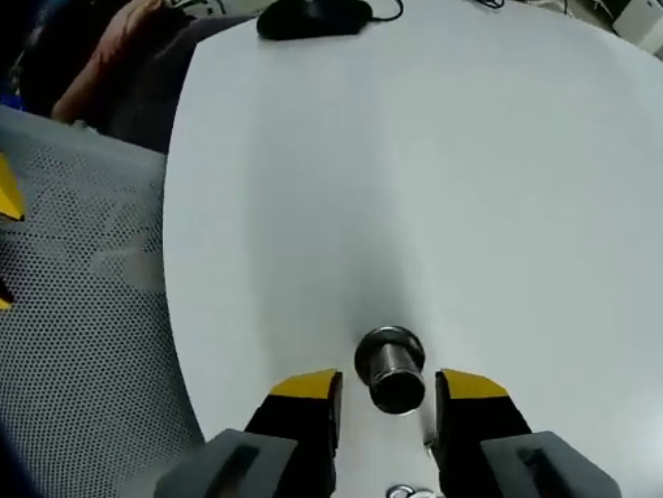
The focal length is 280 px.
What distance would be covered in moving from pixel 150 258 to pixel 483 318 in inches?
9.72

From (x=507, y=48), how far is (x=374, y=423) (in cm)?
34.8

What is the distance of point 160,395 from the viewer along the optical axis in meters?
0.163

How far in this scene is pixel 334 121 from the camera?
7.29 inches

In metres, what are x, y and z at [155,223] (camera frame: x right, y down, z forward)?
(-0.149, -0.021, 0.196)

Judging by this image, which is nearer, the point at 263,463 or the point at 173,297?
the point at 263,463

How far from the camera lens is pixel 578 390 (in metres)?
0.119

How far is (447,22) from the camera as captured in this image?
19.5 cm

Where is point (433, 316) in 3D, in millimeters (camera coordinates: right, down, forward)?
(59, 40, 150)

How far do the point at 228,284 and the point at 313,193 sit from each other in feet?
0.269

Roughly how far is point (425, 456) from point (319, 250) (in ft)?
0.498

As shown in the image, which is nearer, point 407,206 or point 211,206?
point 407,206

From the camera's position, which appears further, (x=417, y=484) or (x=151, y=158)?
(x=151, y=158)

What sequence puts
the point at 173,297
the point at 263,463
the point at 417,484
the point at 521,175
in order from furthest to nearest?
the point at 173,297, the point at 521,175, the point at 417,484, the point at 263,463

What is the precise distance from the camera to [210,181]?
19.2cm

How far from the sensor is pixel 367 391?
14.8 cm

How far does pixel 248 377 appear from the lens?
16.0cm

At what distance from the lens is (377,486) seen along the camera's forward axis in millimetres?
132

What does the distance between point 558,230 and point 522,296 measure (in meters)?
0.058

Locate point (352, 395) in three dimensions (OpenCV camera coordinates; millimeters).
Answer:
(10, 88, 149)

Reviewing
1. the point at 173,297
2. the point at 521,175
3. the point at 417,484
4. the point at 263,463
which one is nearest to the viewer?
the point at 263,463

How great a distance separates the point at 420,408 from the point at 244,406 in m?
0.114

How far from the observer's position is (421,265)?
6.18 inches
